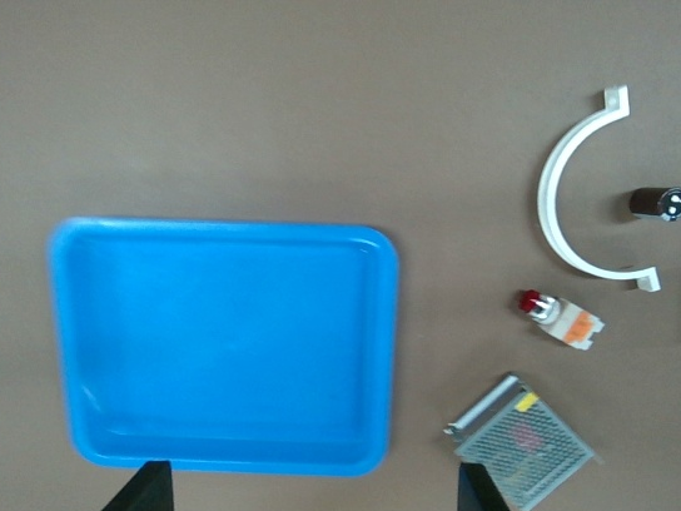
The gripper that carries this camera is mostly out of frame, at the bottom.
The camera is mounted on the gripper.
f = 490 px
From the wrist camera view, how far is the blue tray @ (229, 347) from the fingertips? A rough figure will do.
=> 36 cm.
